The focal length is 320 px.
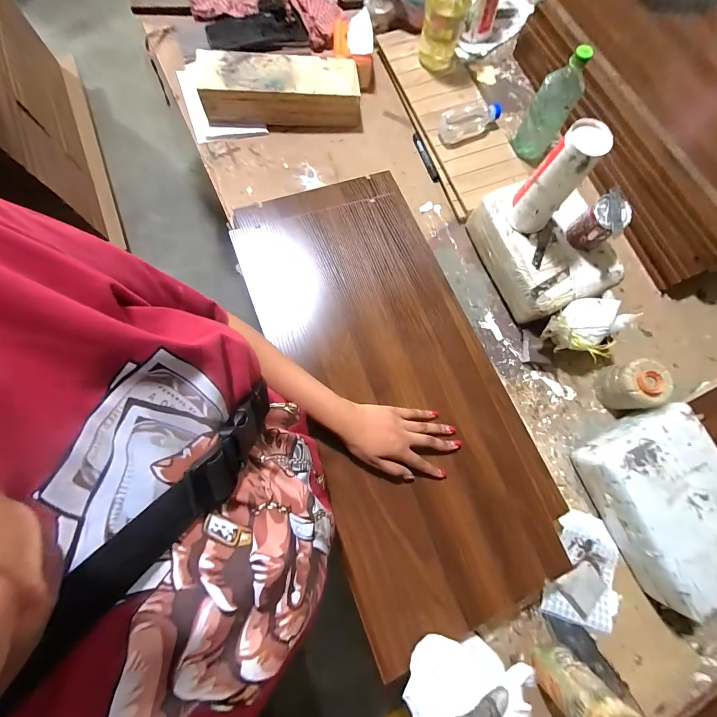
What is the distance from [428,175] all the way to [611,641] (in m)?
0.994

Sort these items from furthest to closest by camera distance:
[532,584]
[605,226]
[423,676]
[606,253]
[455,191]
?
[455,191] > [606,253] > [605,226] > [532,584] > [423,676]

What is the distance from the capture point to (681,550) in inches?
19.89

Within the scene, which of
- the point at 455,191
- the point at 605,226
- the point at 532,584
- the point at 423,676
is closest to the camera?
the point at 423,676

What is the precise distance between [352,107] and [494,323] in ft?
1.941

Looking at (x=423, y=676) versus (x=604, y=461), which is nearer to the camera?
(x=423, y=676)

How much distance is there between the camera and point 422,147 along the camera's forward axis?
30.16 inches

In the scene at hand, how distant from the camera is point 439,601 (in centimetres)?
45.5

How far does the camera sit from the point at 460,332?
1.869 ft

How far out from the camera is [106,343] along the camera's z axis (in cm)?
17.8

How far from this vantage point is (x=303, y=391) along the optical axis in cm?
44.8

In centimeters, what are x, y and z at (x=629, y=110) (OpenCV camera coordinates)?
(58.4, -53.3, 68.2)

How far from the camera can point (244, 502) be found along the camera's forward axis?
22.8cm

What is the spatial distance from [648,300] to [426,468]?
26.64 inches

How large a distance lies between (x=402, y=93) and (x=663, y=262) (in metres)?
0.735

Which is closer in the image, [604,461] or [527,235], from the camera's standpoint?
[604,461]

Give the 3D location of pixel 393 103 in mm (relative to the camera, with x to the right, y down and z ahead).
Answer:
(88, -651, 808)

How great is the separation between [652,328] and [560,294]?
0.972 feet

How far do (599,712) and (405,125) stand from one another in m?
1.135

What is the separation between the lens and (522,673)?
0.412 m

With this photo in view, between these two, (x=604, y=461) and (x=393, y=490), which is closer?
(x=393, y=490)

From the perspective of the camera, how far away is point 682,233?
2.220ft

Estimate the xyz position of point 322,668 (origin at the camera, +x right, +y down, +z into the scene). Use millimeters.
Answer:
(-145, 1239, 1269)
